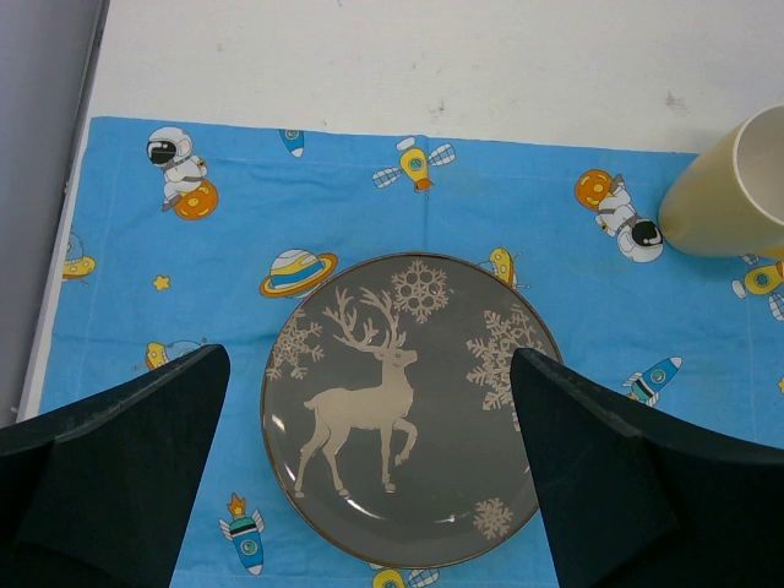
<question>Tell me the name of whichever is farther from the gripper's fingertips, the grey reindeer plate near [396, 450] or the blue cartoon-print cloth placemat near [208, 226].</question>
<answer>The blue cartoon-print cloth placemat</answer>
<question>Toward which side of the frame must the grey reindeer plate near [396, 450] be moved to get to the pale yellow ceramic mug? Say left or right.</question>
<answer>Right</answer>
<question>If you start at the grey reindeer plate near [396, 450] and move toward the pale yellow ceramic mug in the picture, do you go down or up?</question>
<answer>Up</answer>
